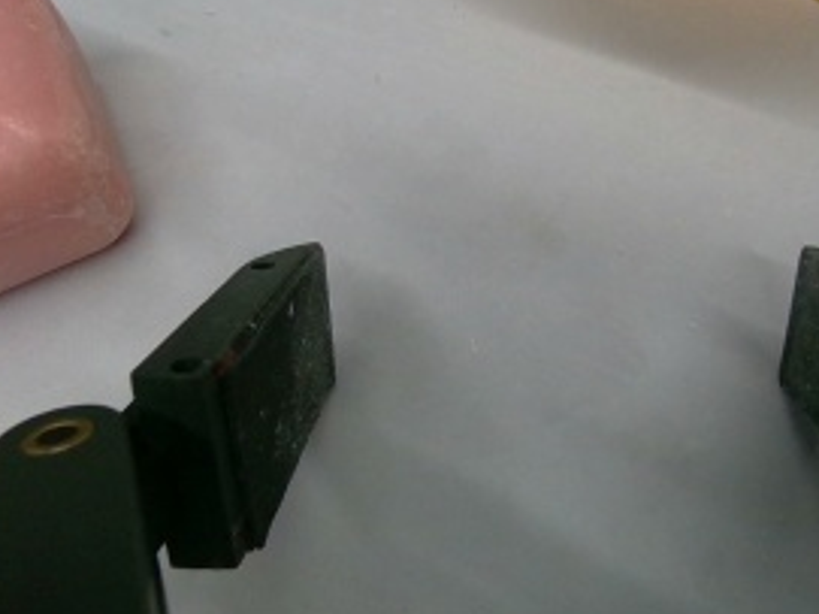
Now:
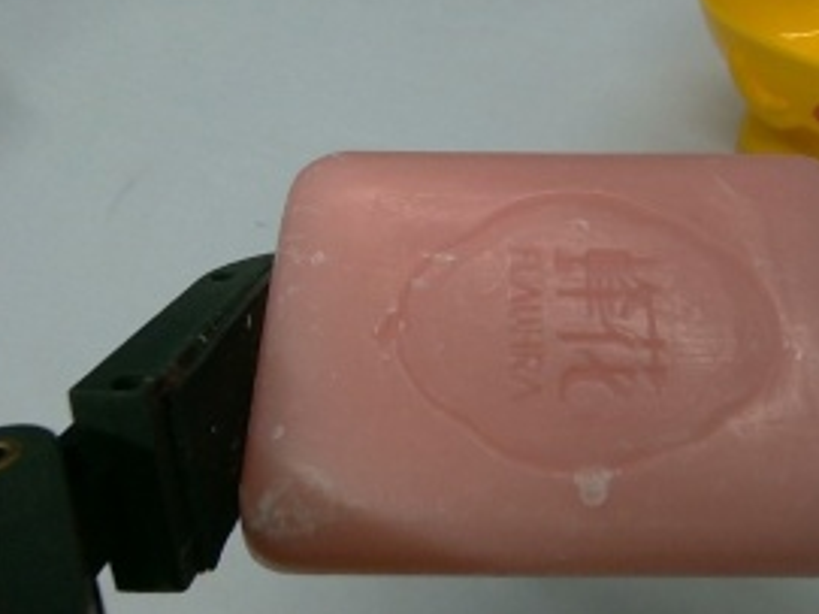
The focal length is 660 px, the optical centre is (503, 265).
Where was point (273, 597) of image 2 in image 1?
out of view
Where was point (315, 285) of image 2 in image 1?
moved
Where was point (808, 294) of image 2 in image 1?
moved
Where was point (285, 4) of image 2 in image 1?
out of view
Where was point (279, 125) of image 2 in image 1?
out of view
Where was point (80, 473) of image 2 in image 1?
on the gripper
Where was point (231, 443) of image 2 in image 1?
on the gripper
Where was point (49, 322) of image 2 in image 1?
out of view
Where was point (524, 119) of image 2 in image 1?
out of view
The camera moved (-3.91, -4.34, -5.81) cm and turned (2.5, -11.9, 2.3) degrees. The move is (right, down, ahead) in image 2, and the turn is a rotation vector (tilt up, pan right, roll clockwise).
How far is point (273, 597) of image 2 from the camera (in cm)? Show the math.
Match in image 1: out of view, so can't triangulate
Estimated depth ≈ 17.6 cm
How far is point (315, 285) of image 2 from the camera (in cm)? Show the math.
Match in image 1: it moved, so can't triangulate
Estimated depth ≈ 7.7 cm
